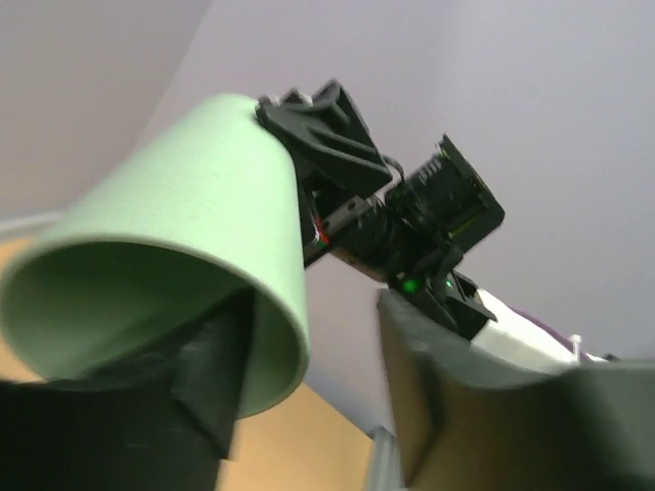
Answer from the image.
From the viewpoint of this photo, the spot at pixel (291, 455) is 25 inches away.
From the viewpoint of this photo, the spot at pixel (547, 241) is 25 inches away.
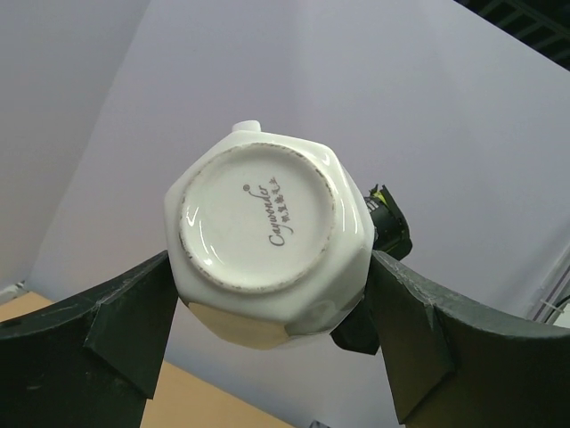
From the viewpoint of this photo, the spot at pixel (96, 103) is 27 inches away.
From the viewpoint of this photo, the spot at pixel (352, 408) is 32 inches away.
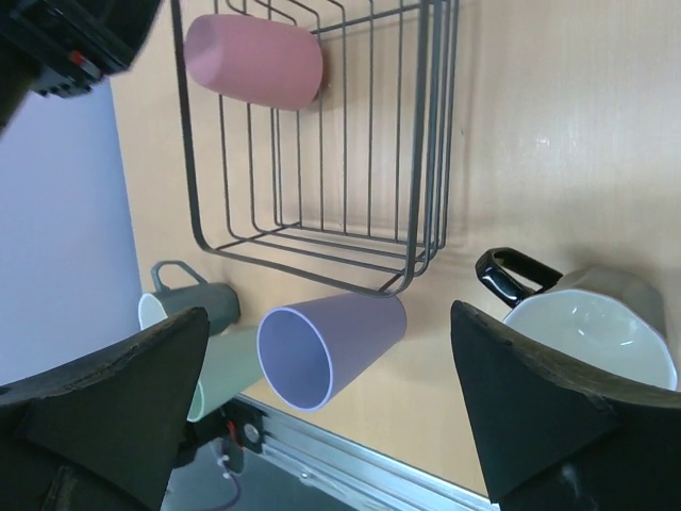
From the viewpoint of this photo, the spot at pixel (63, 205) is 28 inches away.
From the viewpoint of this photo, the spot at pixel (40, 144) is 27 inches away.
